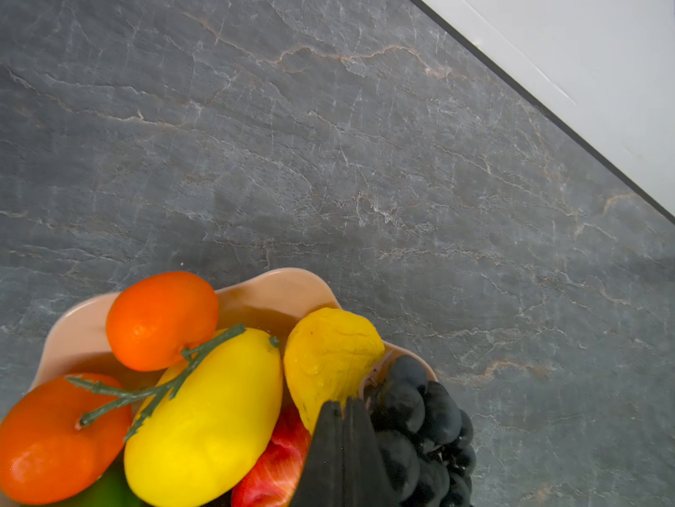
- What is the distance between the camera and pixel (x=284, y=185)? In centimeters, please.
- 23.2 centimeters.
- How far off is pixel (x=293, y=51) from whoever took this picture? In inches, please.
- 10.0 inches.
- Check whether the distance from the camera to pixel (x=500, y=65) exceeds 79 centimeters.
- No.
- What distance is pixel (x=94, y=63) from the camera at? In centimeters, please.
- 20.4 centimeters.
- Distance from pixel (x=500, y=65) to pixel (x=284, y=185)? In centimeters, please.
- 33.2 centimeters.
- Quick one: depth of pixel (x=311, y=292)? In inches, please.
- 6.3 inches.
